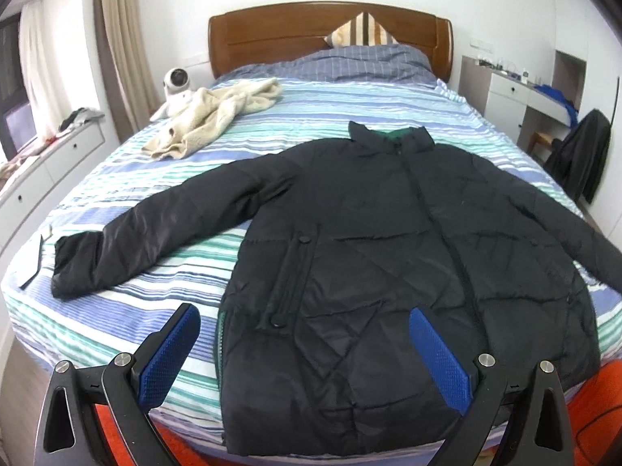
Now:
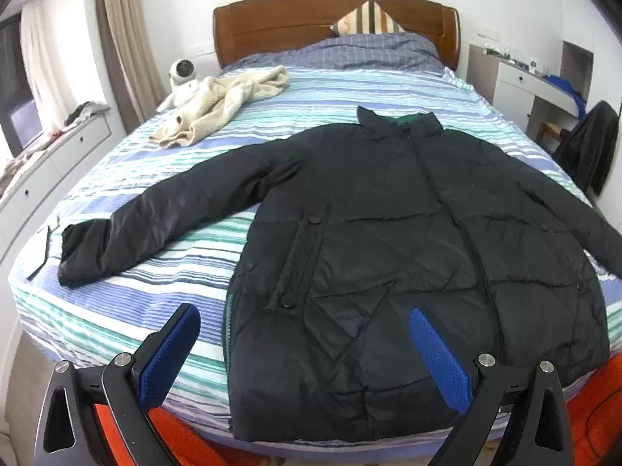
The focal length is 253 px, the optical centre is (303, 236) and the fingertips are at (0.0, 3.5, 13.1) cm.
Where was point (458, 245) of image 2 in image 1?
[447, 264]
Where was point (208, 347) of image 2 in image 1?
[200, 365]
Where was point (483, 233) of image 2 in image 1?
[472, 251]
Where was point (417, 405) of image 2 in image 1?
[405, 422]
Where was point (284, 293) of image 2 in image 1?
[274, 313]
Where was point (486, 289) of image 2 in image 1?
[474, 307]
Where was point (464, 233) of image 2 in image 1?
[453, 251]
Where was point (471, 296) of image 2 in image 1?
[458, 314]
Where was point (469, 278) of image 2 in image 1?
[456, 297]
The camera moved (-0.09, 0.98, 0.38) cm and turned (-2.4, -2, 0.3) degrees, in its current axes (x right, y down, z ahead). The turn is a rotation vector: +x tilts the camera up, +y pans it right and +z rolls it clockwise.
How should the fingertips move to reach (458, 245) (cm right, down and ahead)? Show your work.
Same point in image 1: (447, 264)
Lens distortion: too large to triangulate
Depth by eye ≈ 23.3 cm
Right of the camera ≈ 16.5 cm
Down from the camera ≈ 1.0 cm
From the fingertips = (right, down, depth) - fingertips = (16.5, 1.0, 23.3) - (0.0, 3.5, 13.1) = (16.5, -2.5, 10.2) cm
Between the fingers? no
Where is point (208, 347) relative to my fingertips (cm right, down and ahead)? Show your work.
Same point in image 1: (200, 365)
Lens distortion: too large to triangulate
Depth by eye ≈ 20.3 cm
Right of the camera ≈ -8.7 cm
Down from the camera ≈ 10.2 cm
From the fingertips = (right, down, depth) - fingertips = (-8.7, 10.2, 20.3) - (0.0, 3.5, 13.1) = (-8.7, 6.7, 7.2) cm
Between the fingers? no
